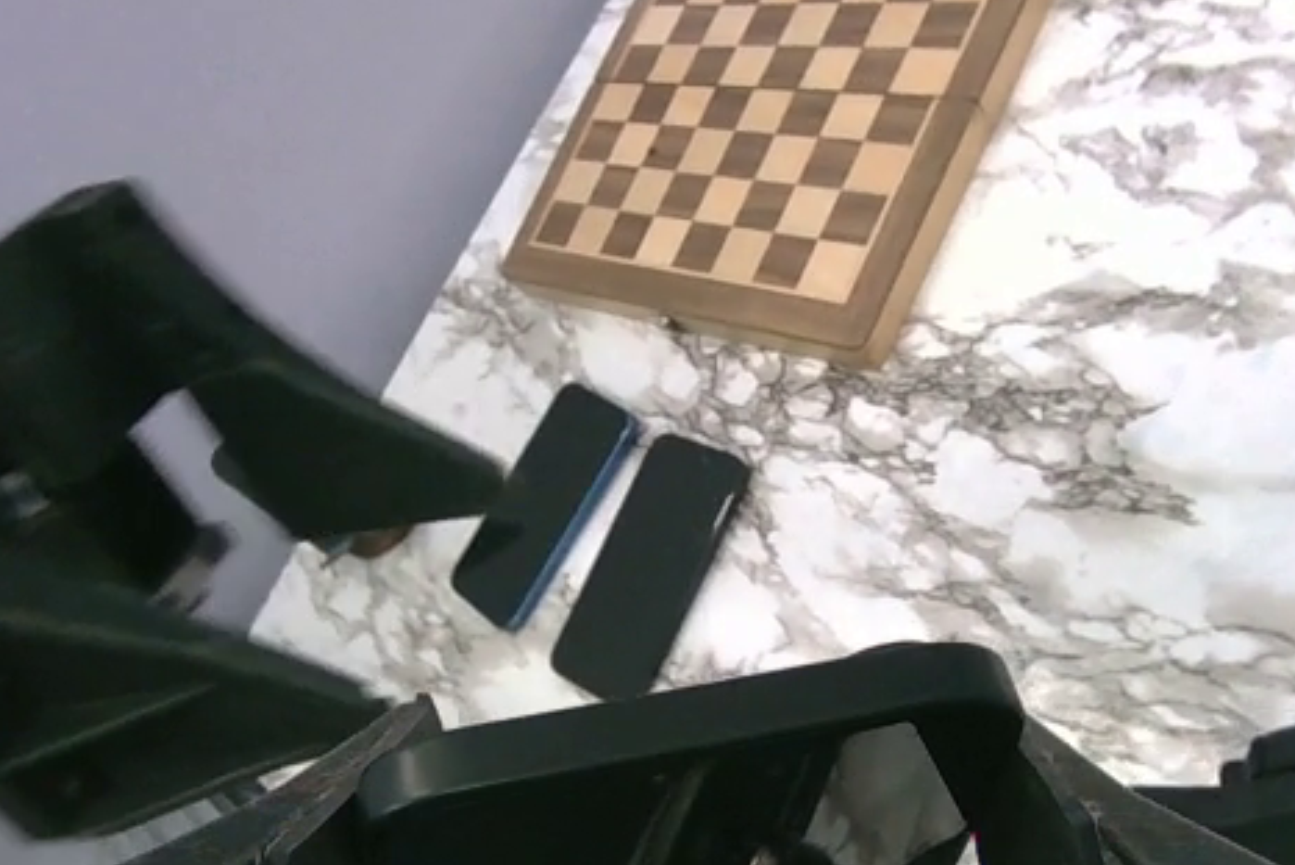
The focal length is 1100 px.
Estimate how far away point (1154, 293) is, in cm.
49.6
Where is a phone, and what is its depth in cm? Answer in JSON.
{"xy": [571, 457], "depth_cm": 64.0}
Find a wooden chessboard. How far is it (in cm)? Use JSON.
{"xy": [793, 104], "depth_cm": 61.6}
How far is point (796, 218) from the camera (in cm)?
58.9
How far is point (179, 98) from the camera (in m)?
0.655
